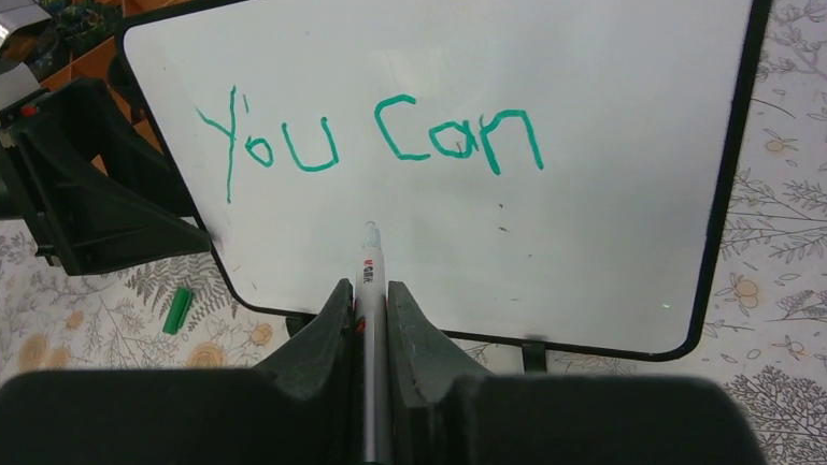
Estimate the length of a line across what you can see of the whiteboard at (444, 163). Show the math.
Physical size ≈ 29.2 cm
Opposite edges: (174, 163), (721, 163)
Apparent size = 721 − 174 = 547 px
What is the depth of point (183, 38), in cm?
24.4
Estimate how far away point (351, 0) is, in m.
0.202
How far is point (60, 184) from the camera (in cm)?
27.5
